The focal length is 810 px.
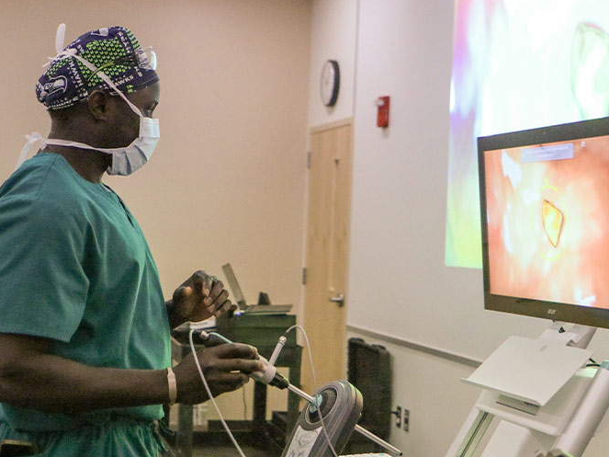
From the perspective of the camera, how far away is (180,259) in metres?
5.60

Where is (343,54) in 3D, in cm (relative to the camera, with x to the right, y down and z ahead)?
(25, -110, 516)

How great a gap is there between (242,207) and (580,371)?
4.22 metres

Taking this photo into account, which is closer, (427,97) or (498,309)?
(498,309)

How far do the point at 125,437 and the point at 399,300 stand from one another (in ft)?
9.65

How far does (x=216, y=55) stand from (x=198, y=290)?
4.25m

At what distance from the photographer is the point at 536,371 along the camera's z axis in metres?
1.68

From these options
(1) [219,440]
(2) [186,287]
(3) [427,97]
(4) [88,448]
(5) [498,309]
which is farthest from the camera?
(1) [219,440]

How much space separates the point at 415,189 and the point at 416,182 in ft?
0.12

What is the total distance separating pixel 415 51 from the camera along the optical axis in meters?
4.13

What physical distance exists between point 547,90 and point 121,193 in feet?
10.7

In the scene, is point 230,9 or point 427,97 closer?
point 427,97

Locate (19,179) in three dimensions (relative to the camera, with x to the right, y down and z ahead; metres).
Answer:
(-0.45, -0.08, 1.32)

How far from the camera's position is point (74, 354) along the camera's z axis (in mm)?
1298

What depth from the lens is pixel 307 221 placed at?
5766 mm

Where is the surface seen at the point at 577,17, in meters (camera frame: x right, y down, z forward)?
(0.98, -0.75, 2.87)

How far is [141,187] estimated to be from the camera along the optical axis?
551cm

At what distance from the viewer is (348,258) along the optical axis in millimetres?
4895

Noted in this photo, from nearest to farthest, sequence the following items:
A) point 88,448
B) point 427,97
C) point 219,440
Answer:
point 88,448 → point 427,97 → point 219,440

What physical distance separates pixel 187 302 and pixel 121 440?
1.05 ft

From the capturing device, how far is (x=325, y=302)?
17.2ft

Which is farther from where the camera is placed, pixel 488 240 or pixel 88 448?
pixel 488 240

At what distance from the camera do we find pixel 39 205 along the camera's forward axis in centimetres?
125
